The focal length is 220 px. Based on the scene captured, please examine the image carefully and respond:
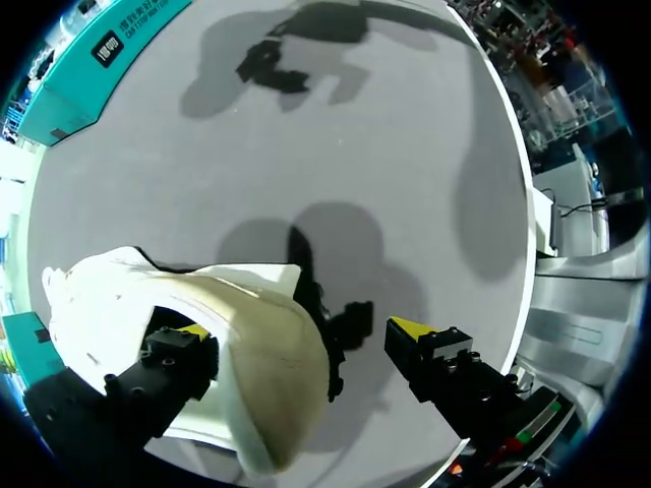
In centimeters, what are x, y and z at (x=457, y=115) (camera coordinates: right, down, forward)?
(15.6, -14.4, 17.3)

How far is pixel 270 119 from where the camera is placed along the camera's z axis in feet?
0.523

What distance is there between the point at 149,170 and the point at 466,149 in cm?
31.9

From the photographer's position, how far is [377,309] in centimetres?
15.8

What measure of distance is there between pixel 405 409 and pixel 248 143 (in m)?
0.288

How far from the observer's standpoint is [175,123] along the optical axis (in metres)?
0.154

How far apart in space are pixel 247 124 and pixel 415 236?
0.169 meters

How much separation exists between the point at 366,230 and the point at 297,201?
0.184 ft

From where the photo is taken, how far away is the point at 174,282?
0.246 feet

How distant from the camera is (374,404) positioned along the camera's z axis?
15.4 cm

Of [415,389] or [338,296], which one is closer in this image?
[415,389]

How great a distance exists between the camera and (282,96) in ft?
0.528

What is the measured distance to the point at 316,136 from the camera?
16.1cm

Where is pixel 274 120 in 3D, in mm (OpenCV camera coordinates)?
(-38, -105, 159)

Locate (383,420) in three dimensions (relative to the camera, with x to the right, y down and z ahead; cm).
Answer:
(6.6, 17.7, 15.4)

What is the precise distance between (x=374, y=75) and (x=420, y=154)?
0.100m

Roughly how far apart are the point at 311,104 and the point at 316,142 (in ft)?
0.139

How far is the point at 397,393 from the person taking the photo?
0.156 metres

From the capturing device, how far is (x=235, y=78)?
0.159 metres

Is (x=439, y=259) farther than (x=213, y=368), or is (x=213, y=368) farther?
(x=439, y=259)

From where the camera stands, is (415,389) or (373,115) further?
(373,115)
